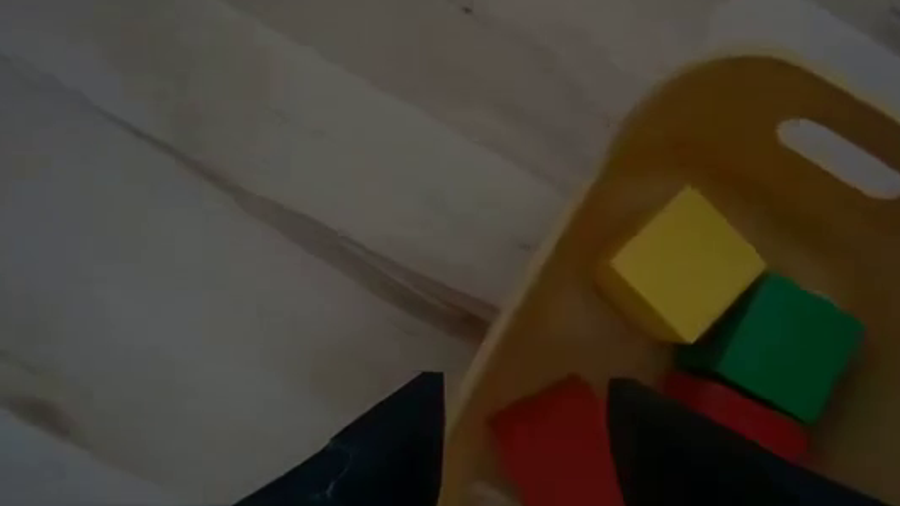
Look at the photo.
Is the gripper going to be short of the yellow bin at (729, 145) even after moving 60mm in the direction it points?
No.
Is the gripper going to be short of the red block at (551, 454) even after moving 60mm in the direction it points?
No.
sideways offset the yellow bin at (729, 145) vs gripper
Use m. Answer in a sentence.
The horizontal offset in the image from the tool tip to the yellow bin at (729, 145) is 0.053m right.
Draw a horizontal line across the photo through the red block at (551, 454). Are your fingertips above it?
Yes.
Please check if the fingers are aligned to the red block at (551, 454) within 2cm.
No.
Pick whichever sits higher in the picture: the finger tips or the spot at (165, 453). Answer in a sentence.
The finger tips are higher in the picture.
